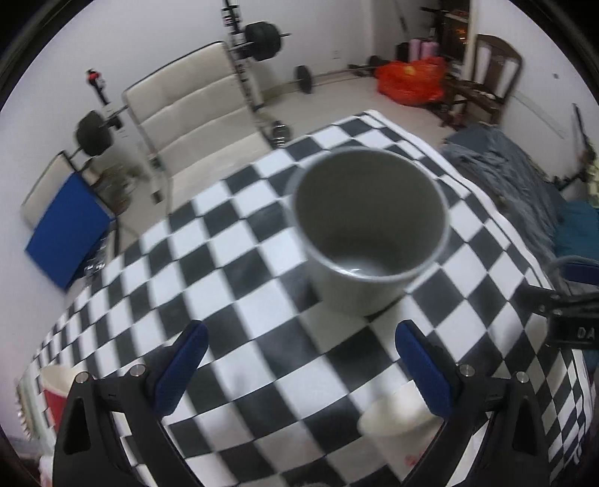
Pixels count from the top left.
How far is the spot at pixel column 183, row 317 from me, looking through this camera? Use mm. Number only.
240
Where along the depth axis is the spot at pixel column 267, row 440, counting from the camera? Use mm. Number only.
172
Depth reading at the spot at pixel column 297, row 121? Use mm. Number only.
1559
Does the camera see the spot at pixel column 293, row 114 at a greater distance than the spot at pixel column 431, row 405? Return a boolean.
true
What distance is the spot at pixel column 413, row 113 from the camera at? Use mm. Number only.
1499
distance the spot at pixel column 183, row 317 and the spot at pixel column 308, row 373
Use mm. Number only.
156
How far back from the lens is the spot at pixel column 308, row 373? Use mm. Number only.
201
